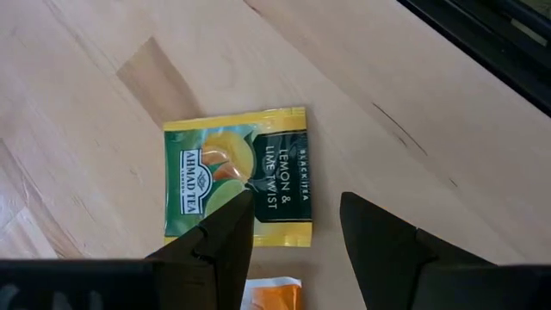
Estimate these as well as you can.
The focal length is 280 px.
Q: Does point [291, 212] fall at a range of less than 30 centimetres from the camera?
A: yes
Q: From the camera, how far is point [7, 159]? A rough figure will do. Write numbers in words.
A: seventeen centimetres
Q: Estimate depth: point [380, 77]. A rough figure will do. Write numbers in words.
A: fourteen centimetres
